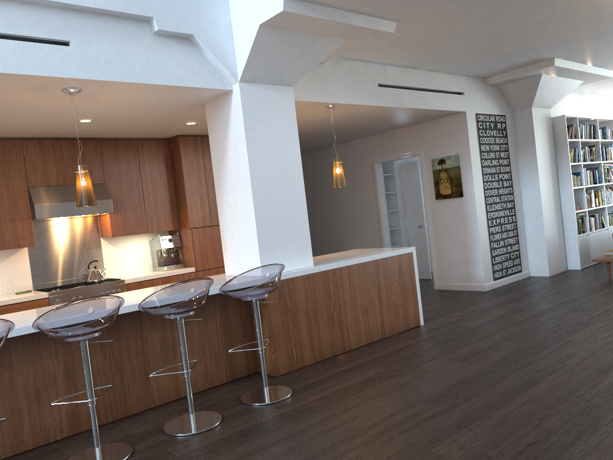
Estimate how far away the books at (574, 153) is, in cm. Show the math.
Edge pixels: (578, 145), (578, 162)
Physical size ≈ 26.9 cm
Size in pixels = 162 − 145 = 17 px
Focal length ≈ 530 px
Distance from the camera = focal length × physical size ÷ size in pixels = 530 × 26.9 ÷ 17 = 838.6 cm
